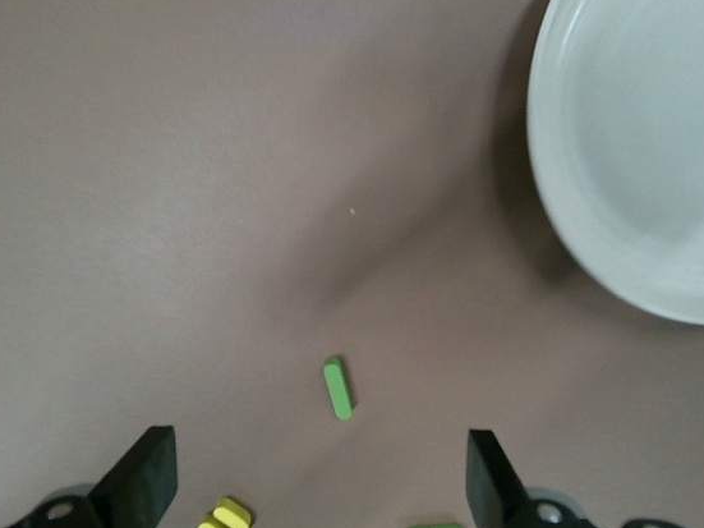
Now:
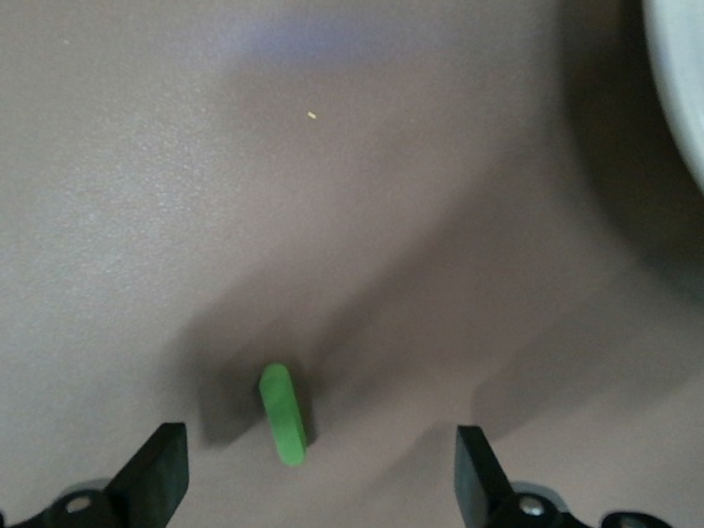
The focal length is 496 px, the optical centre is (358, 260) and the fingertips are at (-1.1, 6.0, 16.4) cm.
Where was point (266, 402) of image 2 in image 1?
[327, 380]
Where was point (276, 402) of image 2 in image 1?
[334, 379]
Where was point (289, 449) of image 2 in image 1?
[341, 409]
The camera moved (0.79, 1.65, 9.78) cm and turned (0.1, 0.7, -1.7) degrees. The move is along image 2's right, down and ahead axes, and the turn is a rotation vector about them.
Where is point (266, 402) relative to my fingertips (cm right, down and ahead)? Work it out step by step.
Same point in image 1: (327, 380)
Lens distortion: small
Corrected for the turn = (327, 380) rotated by (-0.1, -0.7, 1.7) degrees = (317, 380)
Disparity in x = 317 - 266 = 51 px
Pixels from centre = 317 - 358 = -41 px
Depth = (focal length * move right - pixels from centre * move ahead) / disparity = (496 * 0.79 - (-41) * 9.78) / 51 = (391.84 - (-400.98)) / 51 = 792.82 / 51 = 15.5 cm
Right of the camera = (x - centre x) * depth / focal length = (266 - 358) * 15.5 / 496 = -2.9 cm
Down from the camera = (y - centre y) * depth / focal length = (402 - 260) * 15.5 / 496 = 4.4 cm
From the fingertips = (right, down, depth) - fingertips = (-2.9, 4.4, 15.5) - (-1.1, 6.0, 16.4) = (-1.8, -1.6, -0.9) cm
Would the fingertips close on that exact spot? maybe
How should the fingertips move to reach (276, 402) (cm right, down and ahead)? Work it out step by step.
Same point in image 1: (334, 379)
Lens distortion: small
Corrected for the turn = (334, 379) rotated by (-0.1, -0.7, 1.7) degrees = (324, 379)
Disparity in x = 324 - 276 = 48 px
Pixels from centre = 324 - 358 = -34 px
Depth = (focal length * move right - pixels from centre * move ahead) / disparity = (496 * 0.79 - (-34) * 9.78) / 48 = (391.84 - (-332.52)) / 48 = 724.36 / 48 = 15.1 cm
Right of the camera = (x - centre x) * depth / focal length = (276 - 358) * 15.1 / 496 = -2.5 cm
Down from the camera = (y - centre y) * depth / focal length = (402 - 260) * 15.1 / 496 = 4.3 cm
From the fingertips = (right, down, depth) - fingertips = (-2.5, 4.3, 15.1) - (-1.1, 6.0, 16.4) = (-1.4, -1.7, -1.3) cm
Would the fingertips close on that exact spot? maybe
